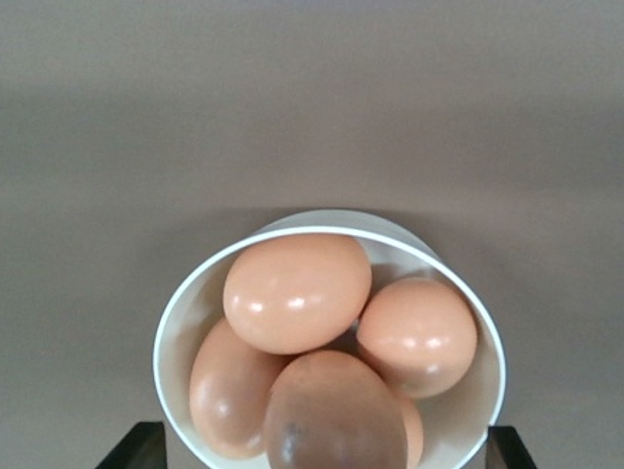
the bowl @ x=466, y=427 depth value (millimetres):
192
straight-line distance the topmost egg @ x=337, y=437 to pixel x=620, y=240 (millimetres):
132
deeper object, pixel x=474, y=466 vs pixel x=466, y=360:
pixel x=474, y=466
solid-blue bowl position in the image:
no solid-blue bowl in this image
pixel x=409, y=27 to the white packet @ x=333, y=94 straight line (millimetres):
no white packet in view
